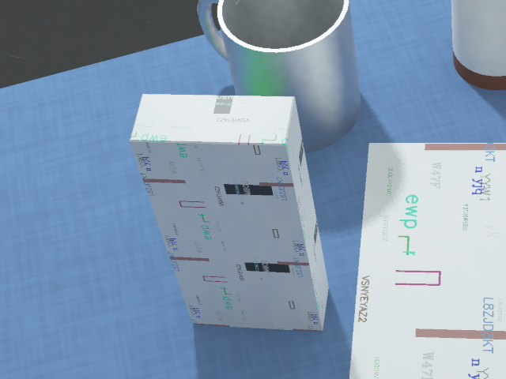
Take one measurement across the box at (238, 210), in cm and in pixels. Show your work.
Real span ≈ 9.1 cm
Edges: (159, 225), (312, 198)
Span in the image = √((312 - 159)² + (225 - 198)²) = 155 px
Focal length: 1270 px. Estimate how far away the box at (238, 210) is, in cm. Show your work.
Depth = focal length · real span / span in the image = 1270 · 9.1 / 155 = 74.6 cm
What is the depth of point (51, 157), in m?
0.932
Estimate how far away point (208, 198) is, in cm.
70.8
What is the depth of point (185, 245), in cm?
75.0
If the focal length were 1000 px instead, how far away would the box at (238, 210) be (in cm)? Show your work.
Depth = focal length · real span / span in the image = 1000 · 9.1 / 155 = 58.7 cm
